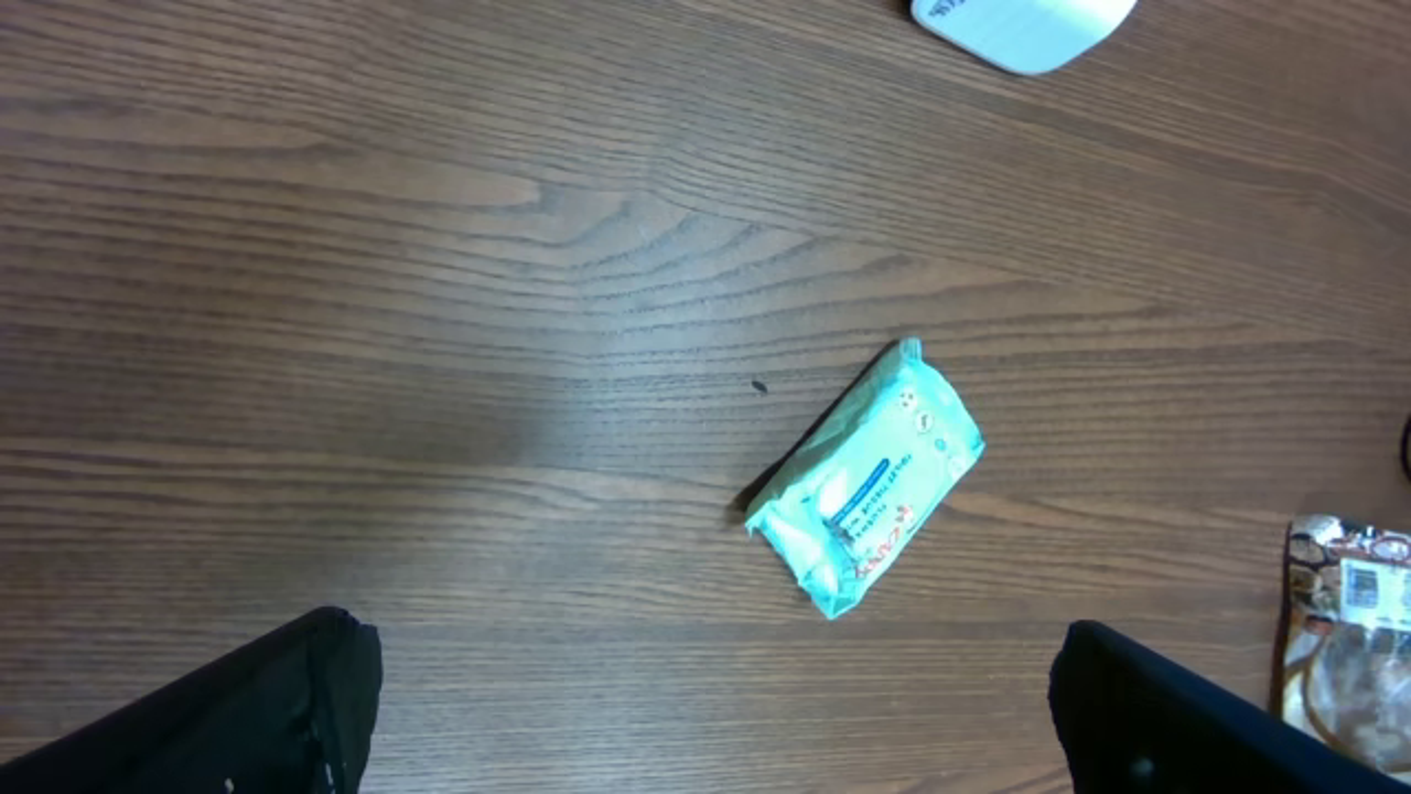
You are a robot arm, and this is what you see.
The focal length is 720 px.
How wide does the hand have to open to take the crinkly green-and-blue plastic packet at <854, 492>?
6.9 cm
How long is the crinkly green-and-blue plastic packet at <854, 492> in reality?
11.9 cm
